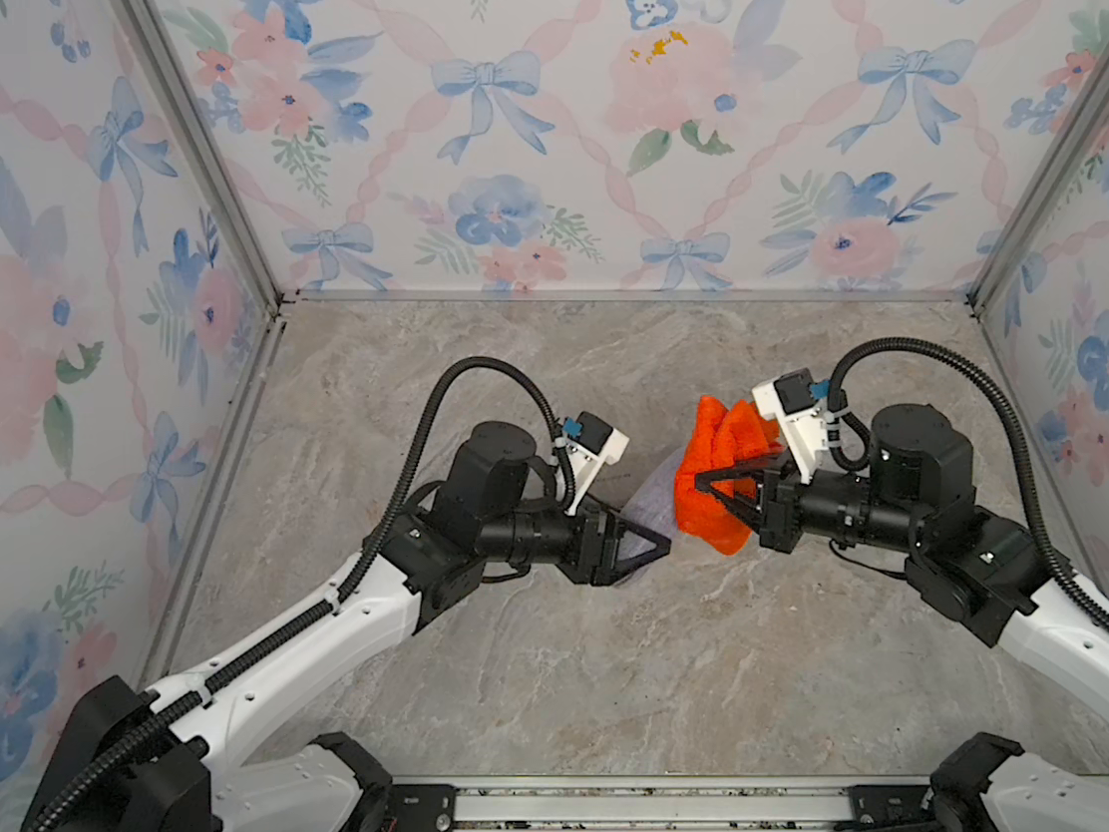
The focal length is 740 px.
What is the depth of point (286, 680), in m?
0.469
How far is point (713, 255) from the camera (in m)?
1.218
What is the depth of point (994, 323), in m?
1.257
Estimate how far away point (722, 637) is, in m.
0.884
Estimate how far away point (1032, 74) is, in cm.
97.9
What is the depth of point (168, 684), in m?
0.445
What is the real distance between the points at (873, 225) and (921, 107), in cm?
20.4
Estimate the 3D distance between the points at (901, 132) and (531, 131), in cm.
51.9
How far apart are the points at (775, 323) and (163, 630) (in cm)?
96.8
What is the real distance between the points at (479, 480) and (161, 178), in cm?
69.3
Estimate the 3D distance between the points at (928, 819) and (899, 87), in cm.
87.0
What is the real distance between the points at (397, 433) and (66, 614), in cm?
43.1
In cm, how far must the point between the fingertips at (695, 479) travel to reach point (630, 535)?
10.5
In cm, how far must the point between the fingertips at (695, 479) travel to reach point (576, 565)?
13.8
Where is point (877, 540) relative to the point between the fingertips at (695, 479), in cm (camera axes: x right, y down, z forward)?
13.5, 3.7, -8.9
